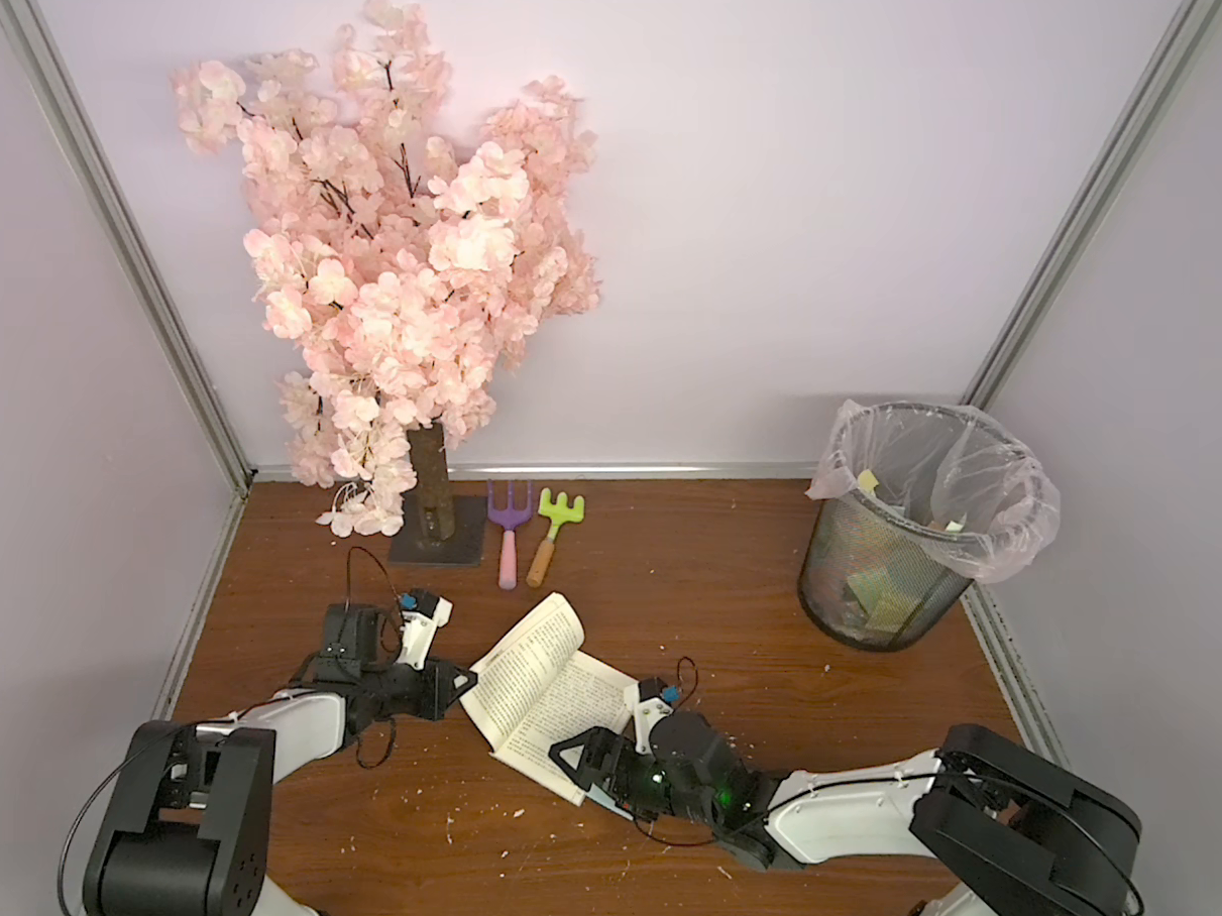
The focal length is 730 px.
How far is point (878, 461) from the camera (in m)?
0.98
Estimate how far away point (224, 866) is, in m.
0.45
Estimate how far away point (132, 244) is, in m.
0.93
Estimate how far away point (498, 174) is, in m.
0.57
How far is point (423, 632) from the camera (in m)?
0.86
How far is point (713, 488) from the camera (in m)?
1.20
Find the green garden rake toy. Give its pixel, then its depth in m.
(557, 511), 1.184 m
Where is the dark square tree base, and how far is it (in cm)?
(464, 545), 114.6 cm
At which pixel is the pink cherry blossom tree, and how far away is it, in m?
(398, 267), 0.688 m
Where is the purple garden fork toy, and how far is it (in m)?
(509, 519), 1.169 m
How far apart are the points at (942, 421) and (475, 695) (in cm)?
69.0
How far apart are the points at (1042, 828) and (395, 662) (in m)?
0.62
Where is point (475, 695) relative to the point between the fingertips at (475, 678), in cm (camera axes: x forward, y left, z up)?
-0.9, -0.1, -2.0
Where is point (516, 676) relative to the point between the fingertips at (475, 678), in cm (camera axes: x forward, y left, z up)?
-0.8, -5.2, 0.4
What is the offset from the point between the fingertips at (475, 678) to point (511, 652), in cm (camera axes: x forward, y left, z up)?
0.6, -4.5, 3.2
